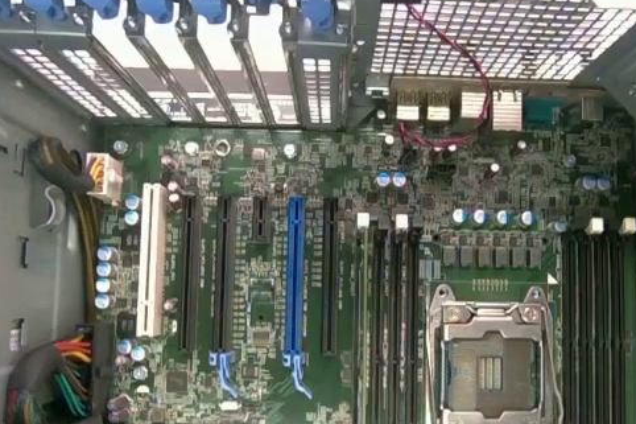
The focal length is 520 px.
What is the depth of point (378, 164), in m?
0.316
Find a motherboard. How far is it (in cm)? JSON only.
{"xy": [319, 292], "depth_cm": 30.9}
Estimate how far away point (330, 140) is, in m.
0.316
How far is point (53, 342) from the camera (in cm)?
25.6
